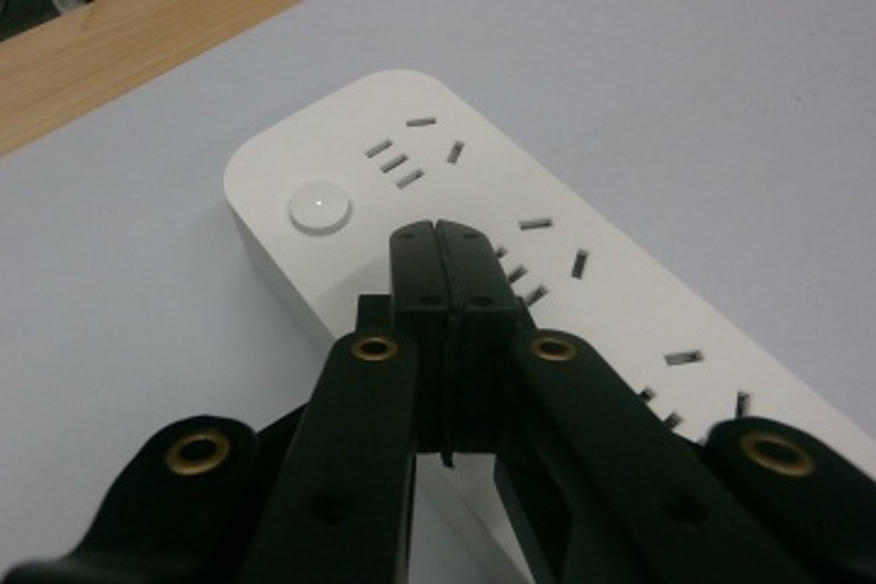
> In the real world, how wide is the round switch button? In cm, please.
Width-wise, the round switch button comes in at 1.4 centimeters.
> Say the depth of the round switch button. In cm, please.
The round switch button has a depth from the camera of 12.6 centimeters.
